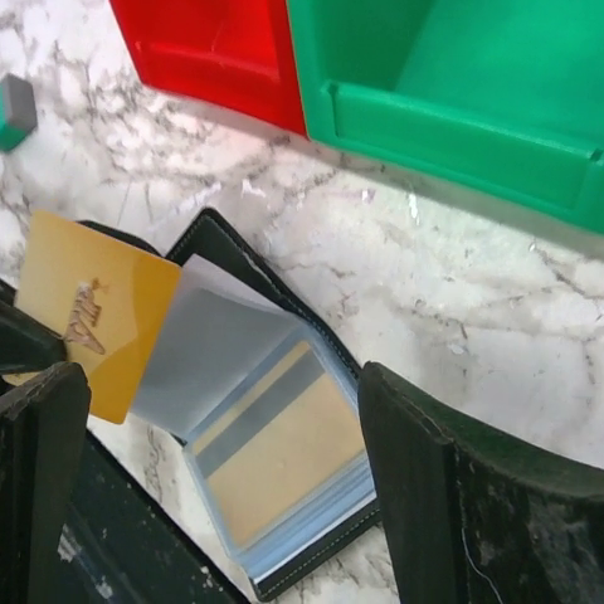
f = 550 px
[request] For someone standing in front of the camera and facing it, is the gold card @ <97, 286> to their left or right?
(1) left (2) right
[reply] (2)
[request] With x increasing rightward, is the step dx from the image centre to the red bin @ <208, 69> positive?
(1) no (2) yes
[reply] (1)
